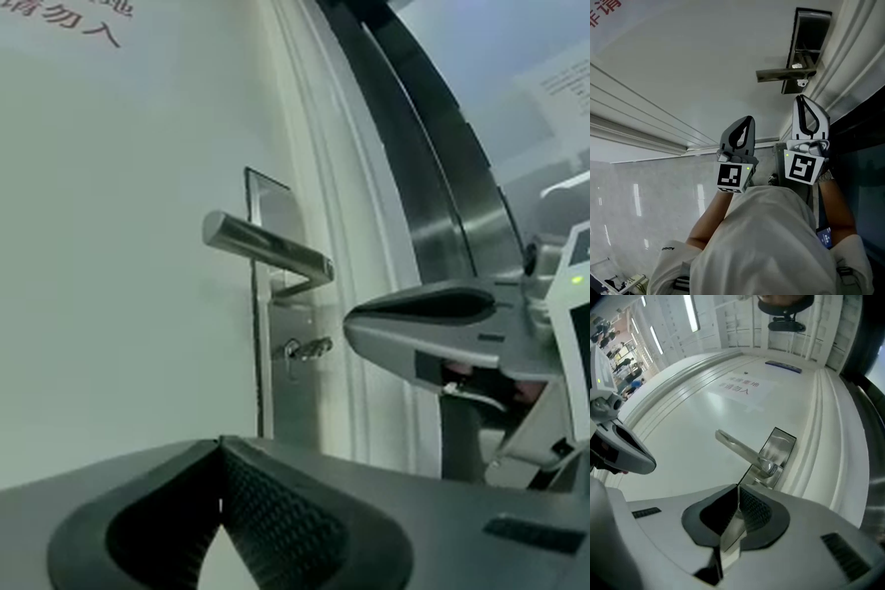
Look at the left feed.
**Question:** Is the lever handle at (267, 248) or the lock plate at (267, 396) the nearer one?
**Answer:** The lever handle.

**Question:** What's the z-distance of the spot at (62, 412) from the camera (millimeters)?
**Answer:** About 129 mm.

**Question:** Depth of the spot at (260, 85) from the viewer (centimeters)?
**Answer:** About 39 cm.

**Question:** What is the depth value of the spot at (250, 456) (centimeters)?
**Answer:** About 9 cm.

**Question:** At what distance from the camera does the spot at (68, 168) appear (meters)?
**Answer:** About 0.16 m.

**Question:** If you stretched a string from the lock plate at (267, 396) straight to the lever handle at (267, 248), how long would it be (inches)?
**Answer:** About 5 in.

